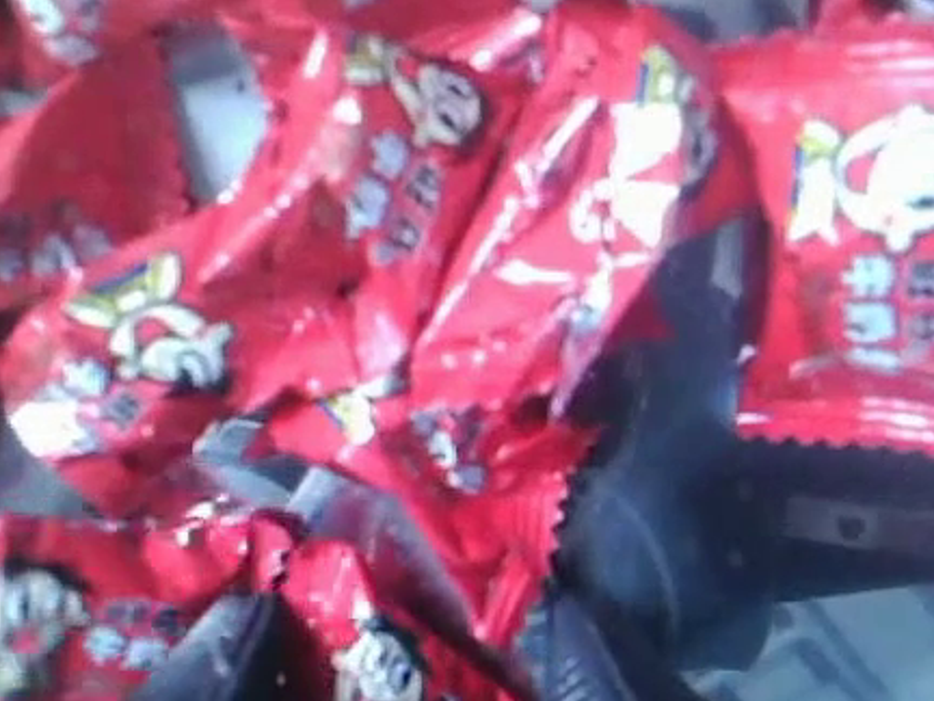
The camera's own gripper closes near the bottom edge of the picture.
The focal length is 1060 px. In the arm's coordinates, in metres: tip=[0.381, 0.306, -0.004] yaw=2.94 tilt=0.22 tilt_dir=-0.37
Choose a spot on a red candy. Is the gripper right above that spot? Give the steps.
Red candy: at (891, 137)
Going straight down, the gripper lands at: (420, 665)
Error right in the image ~ 0.040 m
Error up in the image ~ 0.061 m
Image right, in the arm's axes = (cos(yaw), sin(yaw)) = (cos(2.94), sin(2.94)) = (-0.980, 0.200)
Image up, in the arm's axes = (-sin(yaw), cos(yaw)) = (-0.200, -0.980)
Move = error right * image right + error up * image up = 0.040 * (-0.980, 0.200) + 0.061 * (-0.200, -0.980) = (-0.051, -0.052) m
Target = tip + move = (0.381, 0.306) + (-0.051, -0.052) = (0.330, 0.254) m
Length of the move = sqrt((-0.051)**2 + (-0.052)**2) = 0.073 m
Lined up (within 0.02 m)? 0.073 >= 0.02, so no
